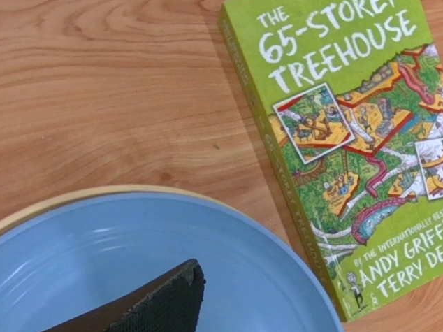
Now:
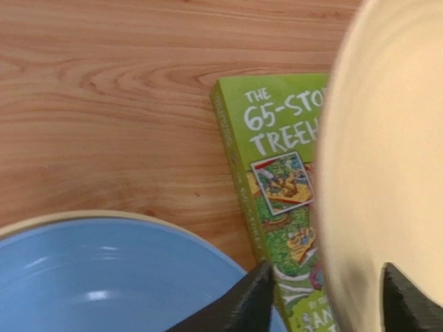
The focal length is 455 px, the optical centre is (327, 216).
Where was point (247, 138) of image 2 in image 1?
[265, 73]
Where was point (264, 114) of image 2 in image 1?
[283, 41]
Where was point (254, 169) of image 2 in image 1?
[277, 111]
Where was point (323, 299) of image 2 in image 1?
[369, 254]
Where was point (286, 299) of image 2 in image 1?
[328, 259]
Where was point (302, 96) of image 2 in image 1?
[327, 11]
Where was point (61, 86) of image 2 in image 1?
[42, 36]
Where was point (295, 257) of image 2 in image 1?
[333, 210]
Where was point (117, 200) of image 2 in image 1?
[127, 166]
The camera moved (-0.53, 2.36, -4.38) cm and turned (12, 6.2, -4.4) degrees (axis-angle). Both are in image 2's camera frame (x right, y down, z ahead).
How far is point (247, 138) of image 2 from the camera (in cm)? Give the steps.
Match in image 1: (265, 73)
Lens distortion: small
With the camera's turn undone = (265, 73) rotated by (-12, -6.2, 4.4) degrees = (225, 165)
Shift in y = 165 - 138 = 27 px
Pixels from centre = 165 - 216 = -51 px
Depth = (focal length * move down - pixels from centre * move ahead) / shift = (455 * 2.36 - (-51) * (-4.38)) / 27 = (1073.8 - 223.38) / 27 = 850.42 / 27 = 31.5 cm
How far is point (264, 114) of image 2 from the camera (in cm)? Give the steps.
Match in image 1: (283, 41)
Lens distortion: small
With the camera's turn undone = (283, 41) rotated by (-12, -6.2, 4.4) degrees = (246, 137)
Shift in y = 137 - 114 = 23 px
Pixels from centre = 137 - 216 = -79 px
Depth = (focal length * move down - pixels from centre * move ahead) / shift = (455 * 2.36 - (-79) * (-4.38)) / 23 = (1073.8 - 346.02) / 23 = 727.78 / 23 = 31.6 cm
